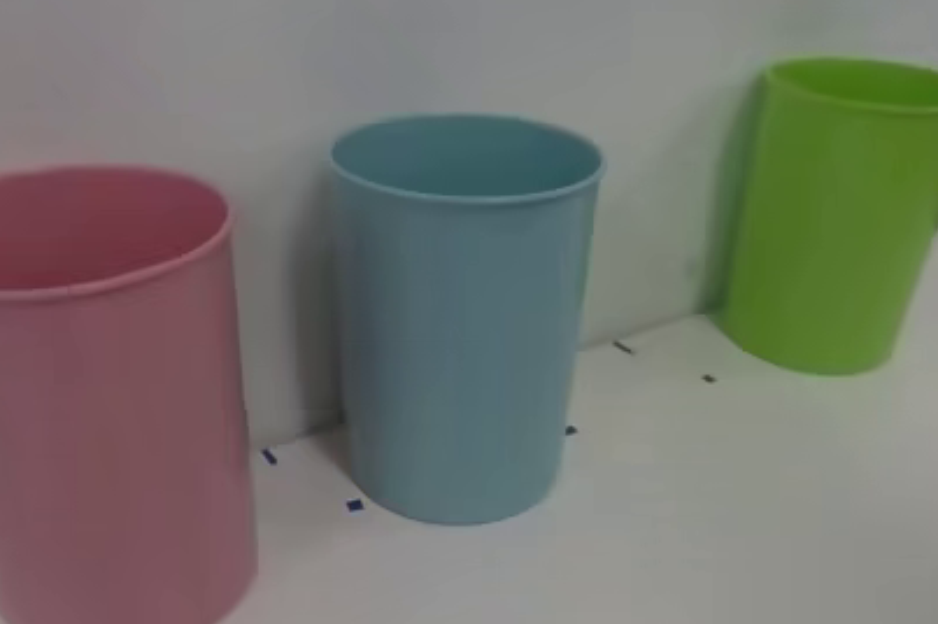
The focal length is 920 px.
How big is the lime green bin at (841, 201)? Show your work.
True span ~ 26.6 cm
Edges: (823, 374), (878, 62)
Span in the image = sqrt((878 - 823)**2 + (374 - 62)**2) = 317 px
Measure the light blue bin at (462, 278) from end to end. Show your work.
True span ~ 26.7 cm
Edges: (467, 117), (467, 522)
Span in the image = 522 - 117 = 405 px
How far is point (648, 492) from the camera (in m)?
0.63
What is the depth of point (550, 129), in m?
0.59
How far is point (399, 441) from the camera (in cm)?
57.4
